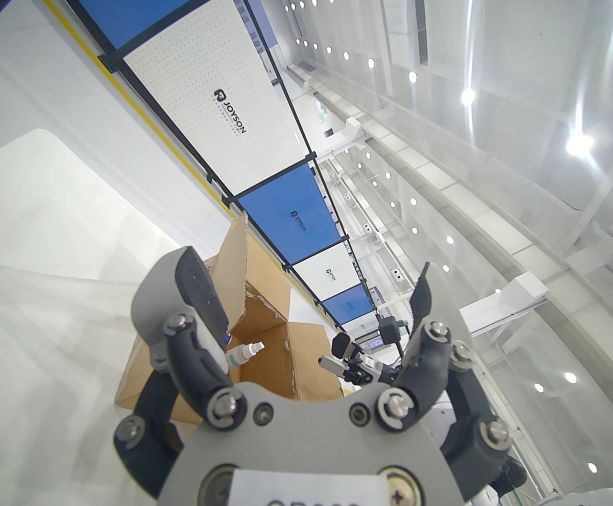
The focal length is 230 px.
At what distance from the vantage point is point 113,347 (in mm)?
348

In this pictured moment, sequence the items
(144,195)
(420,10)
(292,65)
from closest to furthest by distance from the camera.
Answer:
(144,195)
(420,10)
(292,65)

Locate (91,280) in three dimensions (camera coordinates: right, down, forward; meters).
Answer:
(-0.367, 0.044, 0.362)

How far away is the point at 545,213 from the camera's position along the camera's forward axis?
13.759ft

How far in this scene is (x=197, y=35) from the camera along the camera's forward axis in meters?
1.645

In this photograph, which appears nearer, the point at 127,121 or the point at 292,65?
the point at 127,121

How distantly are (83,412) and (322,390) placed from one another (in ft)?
1.455

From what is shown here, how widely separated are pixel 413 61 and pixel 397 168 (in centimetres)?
278.4

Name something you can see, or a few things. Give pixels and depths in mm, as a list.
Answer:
- box [267,311]: 611 mm
- small spray bottle [244,354]: 487 mm

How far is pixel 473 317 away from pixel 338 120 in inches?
299.06

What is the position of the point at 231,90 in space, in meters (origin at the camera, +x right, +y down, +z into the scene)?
(-0.713, -1.439, 1.955)

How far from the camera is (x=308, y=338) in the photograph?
0.645 metres

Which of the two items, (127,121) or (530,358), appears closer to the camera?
(127,121)

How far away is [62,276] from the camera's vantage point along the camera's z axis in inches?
12.65

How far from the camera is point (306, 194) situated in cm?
292.3

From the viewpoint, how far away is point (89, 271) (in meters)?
0.365

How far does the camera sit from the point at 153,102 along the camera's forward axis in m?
1.859

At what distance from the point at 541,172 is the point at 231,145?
537.3 centimetres
